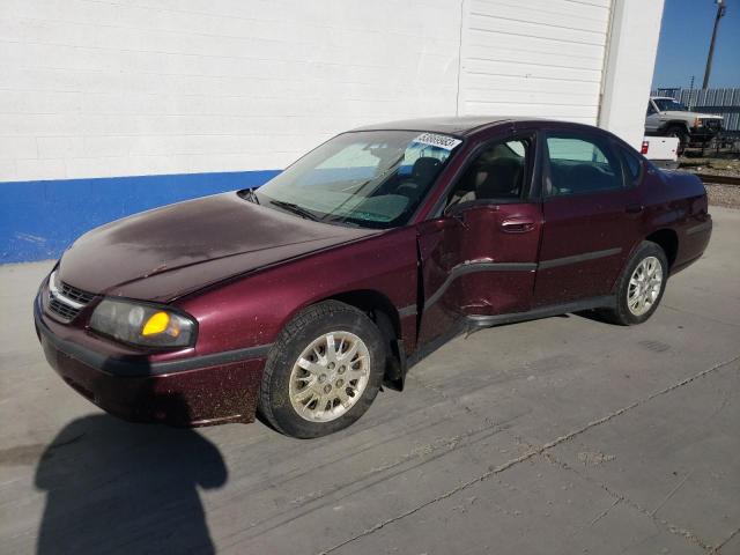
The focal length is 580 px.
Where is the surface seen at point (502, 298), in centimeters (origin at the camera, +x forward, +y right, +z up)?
(360, 82, -13)

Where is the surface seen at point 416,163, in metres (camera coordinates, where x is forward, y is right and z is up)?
(3.48, 0.28, 0.68)

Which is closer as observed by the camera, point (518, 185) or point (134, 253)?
point (134, 253)

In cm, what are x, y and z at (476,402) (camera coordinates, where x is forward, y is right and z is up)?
(330, 60, -71)

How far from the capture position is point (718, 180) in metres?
13.6

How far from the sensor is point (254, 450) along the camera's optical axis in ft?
9.25

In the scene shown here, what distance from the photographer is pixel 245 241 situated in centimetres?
292

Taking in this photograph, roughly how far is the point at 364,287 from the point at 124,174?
4575mm

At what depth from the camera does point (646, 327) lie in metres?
4.51

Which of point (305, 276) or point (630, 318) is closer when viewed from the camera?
point (305, 276)

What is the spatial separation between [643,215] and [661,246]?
1.95ft

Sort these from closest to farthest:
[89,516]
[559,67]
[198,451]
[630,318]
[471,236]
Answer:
[89,516] → [198,451] → [471,236] → [630,318] → [559,67]

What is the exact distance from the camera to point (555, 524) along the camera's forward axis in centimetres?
235

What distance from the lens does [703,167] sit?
56.0 feet

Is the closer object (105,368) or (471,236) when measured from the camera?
(105,368)

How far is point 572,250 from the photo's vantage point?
3.80 m

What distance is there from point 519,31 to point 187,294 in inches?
332

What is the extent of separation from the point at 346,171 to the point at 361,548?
2.28 m

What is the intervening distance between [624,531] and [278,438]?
62.9 inches

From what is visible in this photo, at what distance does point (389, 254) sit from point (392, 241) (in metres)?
0.08

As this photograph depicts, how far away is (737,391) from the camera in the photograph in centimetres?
349

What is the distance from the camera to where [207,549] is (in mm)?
2199

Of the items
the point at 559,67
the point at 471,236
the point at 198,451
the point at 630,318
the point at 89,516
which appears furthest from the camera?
the point at 559,67
